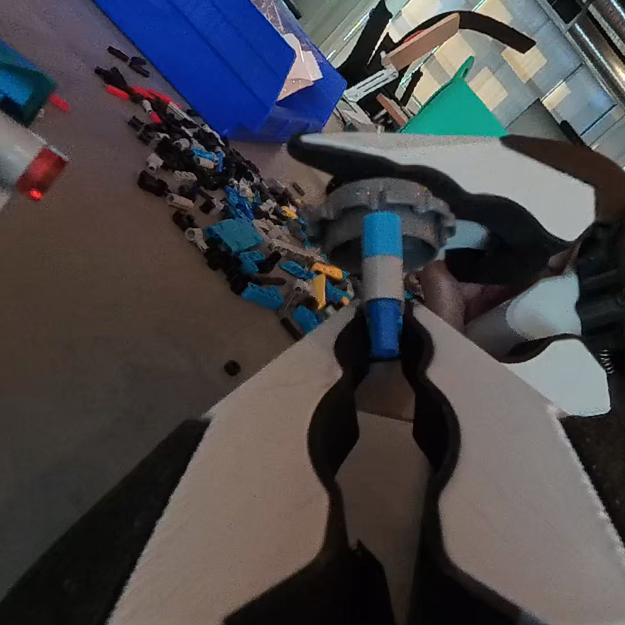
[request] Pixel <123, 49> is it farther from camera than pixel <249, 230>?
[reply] yes
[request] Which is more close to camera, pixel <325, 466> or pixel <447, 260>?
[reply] I'd say pixel <325, 466>.
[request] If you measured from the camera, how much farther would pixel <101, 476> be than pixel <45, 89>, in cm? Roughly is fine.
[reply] 10 centimeters behind.
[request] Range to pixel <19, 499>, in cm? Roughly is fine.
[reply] Estimated at 17 centimeters.
